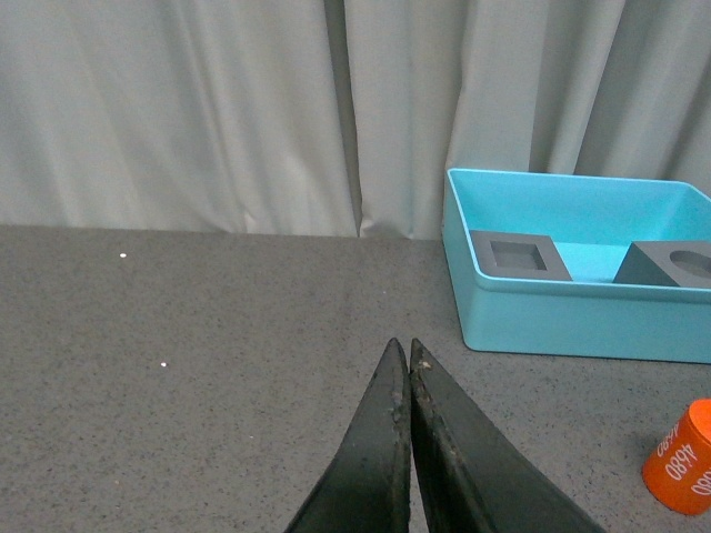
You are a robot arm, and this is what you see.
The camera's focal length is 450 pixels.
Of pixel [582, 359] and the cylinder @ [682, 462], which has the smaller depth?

Closer: the cylinder @ [682, 462]

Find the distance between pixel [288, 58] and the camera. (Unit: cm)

The depth is 50.5 cm.

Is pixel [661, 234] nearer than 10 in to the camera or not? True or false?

False

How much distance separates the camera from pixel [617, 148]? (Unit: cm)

It's about 58.1 cm away.

